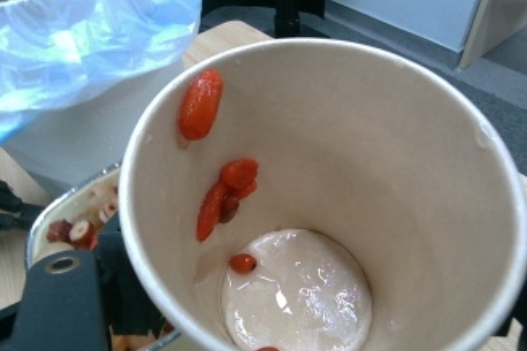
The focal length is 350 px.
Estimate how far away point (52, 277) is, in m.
0.06
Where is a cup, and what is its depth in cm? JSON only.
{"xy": [375, 136], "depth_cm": 11.0}
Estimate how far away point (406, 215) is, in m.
0.11
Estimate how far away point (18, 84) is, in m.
0.22
